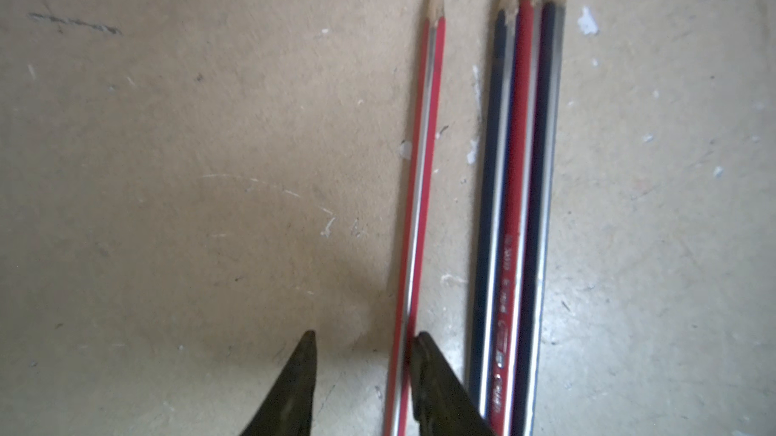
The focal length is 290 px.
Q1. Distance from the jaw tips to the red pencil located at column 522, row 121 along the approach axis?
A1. 3.1cm

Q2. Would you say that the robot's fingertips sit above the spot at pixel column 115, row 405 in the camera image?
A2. yes

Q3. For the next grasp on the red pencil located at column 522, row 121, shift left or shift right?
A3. right

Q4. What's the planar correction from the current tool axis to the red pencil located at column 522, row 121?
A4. right: 5.1cm and up: 6.4cm

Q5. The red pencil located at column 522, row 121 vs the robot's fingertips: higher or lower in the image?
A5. higher

